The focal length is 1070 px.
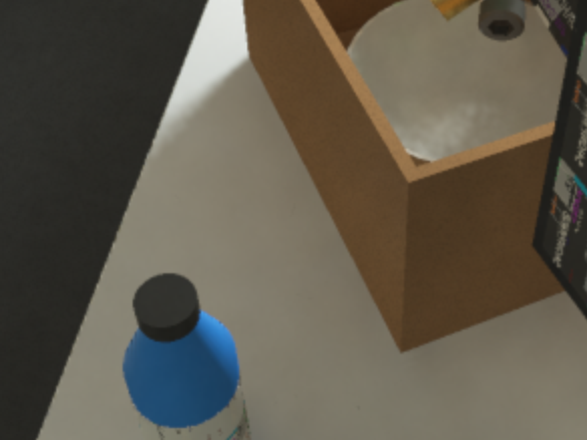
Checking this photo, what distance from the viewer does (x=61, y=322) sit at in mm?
1567

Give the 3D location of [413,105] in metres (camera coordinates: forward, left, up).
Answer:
(0.810, -0.092, 0.088)

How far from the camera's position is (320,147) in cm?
72.2

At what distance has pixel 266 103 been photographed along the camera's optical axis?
2.725 ft

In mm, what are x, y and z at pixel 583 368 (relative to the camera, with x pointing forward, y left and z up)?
(674, -184, -93)

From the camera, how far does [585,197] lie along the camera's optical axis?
50.0 cm

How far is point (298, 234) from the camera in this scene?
2.465ft

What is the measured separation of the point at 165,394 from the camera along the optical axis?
532mm

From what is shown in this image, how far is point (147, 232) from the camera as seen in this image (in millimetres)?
760

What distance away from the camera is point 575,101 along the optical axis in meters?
0.475

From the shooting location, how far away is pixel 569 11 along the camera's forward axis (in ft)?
2.336
